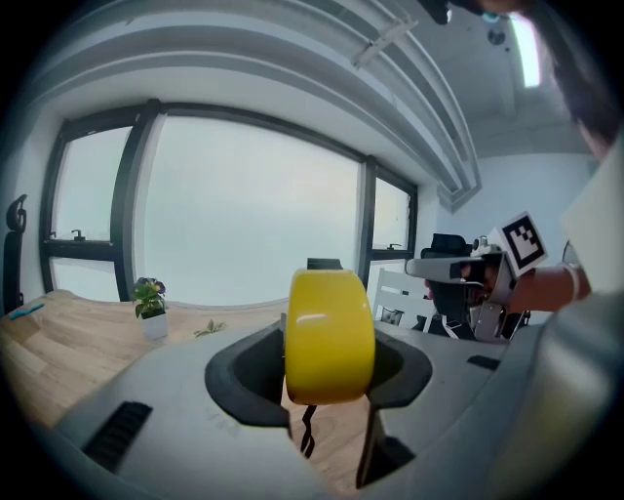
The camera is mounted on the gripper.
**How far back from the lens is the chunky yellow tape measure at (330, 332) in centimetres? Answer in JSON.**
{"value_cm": 6.6}

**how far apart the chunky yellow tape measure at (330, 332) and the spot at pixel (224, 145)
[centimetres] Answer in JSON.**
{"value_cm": 108.5}

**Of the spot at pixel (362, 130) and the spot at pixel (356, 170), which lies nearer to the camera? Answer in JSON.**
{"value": "spot at pixel (362, 130)"}

